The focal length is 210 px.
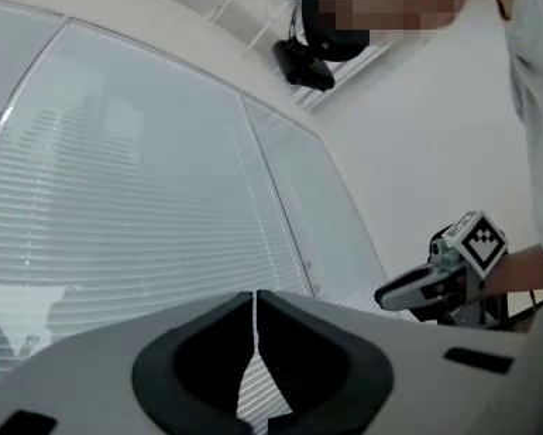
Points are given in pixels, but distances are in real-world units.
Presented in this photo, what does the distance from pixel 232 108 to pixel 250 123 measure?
14.5 centimetres

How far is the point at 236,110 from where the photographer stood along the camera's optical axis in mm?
1156

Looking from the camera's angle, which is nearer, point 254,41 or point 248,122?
point 248,122

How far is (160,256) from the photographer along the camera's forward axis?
0.53 meters

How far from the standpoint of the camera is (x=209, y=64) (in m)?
1.17

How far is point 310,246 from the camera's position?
1.07m

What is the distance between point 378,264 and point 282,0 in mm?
2605

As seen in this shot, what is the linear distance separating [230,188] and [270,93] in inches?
50.75

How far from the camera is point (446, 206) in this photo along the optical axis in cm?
152.8

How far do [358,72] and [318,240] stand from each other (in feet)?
7.18

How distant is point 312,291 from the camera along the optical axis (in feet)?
3.04

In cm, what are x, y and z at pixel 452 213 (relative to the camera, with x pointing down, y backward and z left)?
(0.3, -149.5, -150.0)

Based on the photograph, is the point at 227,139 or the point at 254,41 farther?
the point at 254,41

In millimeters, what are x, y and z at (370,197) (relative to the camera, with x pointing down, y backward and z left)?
(-183, -1935, -942)

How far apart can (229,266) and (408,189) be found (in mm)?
1764

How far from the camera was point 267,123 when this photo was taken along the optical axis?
1.36 meters

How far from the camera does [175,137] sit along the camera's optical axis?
734mm

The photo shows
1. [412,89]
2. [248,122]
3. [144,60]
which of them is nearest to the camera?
[144,60]

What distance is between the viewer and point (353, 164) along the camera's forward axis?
81.56 inches

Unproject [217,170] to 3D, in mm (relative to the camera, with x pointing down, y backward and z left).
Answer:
(-192, -833, 219)

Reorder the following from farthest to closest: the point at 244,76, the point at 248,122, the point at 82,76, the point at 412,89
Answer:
1. the point at 412,89
2. the point at 244,76
3. the point at 248,122
4. the point at 82,76

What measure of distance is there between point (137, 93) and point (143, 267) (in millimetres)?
680

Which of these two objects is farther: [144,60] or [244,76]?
[244,76]
